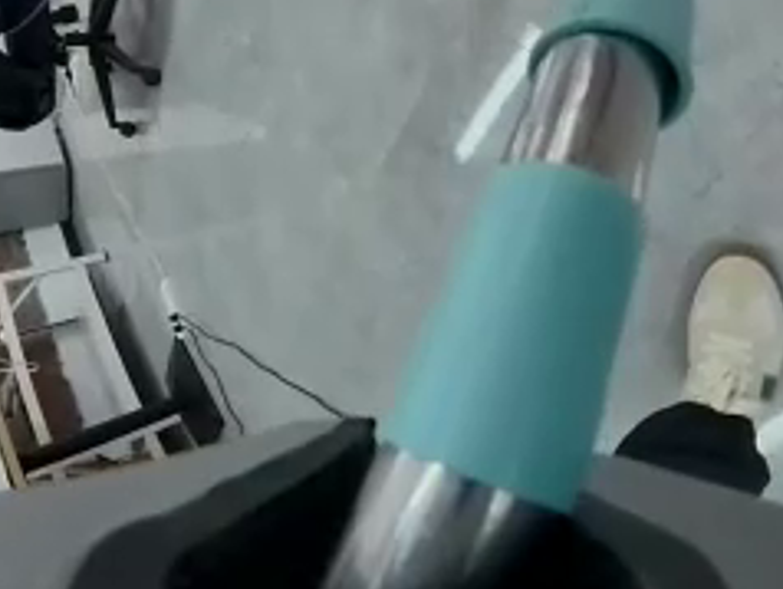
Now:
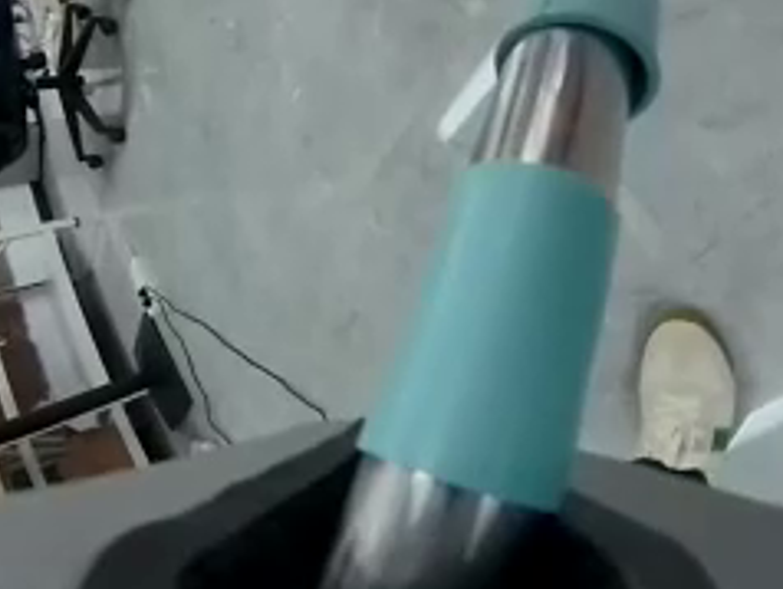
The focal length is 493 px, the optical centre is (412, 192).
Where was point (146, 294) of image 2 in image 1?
[177, 320]
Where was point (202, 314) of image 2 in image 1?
[231, 336]
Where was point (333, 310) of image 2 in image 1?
[356, 306]
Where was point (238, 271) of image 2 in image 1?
[263, 281]
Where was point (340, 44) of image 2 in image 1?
[347, 43]
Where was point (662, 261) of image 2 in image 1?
[669, 204]
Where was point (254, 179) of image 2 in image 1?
[274, 186]
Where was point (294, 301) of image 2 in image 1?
[317, 302]
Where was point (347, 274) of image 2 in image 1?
[366, 266]
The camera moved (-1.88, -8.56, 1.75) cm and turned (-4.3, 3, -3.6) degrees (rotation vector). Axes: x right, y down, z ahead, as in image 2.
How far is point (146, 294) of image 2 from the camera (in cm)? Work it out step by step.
Match in image 1: (177, 320)
Lens distortion: too large to triangulate
Depth: about 159.3 cm
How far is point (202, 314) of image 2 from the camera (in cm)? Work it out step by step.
Match in image 1: (231, 336)
Lens distortion: too large to triangulate
Depth: about 134.3 cm
